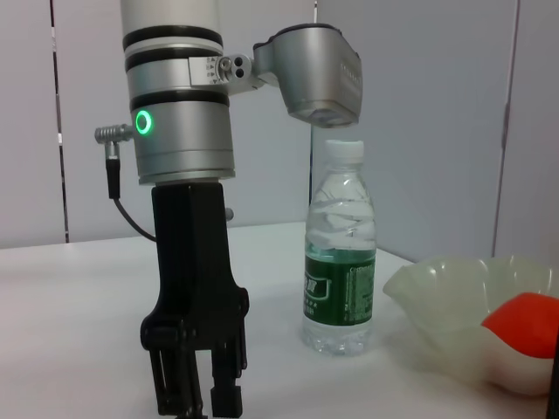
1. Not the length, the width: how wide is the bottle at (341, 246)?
The breadth of the bottle at (341, 246) is about 5.7 cm.
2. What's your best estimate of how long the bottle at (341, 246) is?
In the real world, the longest dimension of the bottle at (341, 246) is about 17.6 cm.
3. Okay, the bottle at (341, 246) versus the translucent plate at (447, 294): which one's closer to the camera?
Depth-wise, of the bottle at (341, 246) and the translucent plate at (447, 294), the nearer is the bottle.
